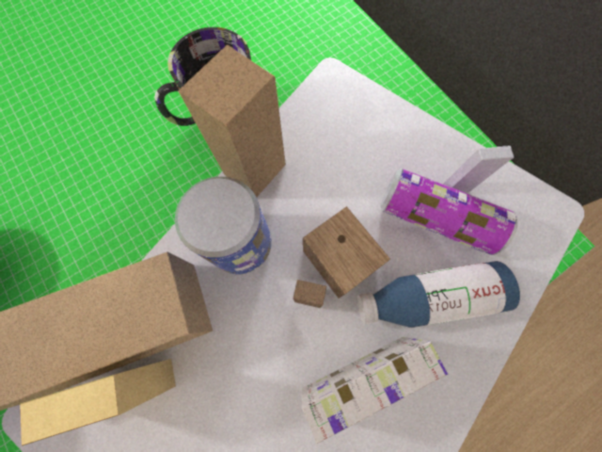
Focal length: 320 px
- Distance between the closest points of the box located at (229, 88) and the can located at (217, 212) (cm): 2 centimetres
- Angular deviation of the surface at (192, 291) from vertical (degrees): 0°
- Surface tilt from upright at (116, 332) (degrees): 90°
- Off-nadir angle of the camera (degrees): 17°
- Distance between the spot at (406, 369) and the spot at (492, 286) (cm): 12 centimetres
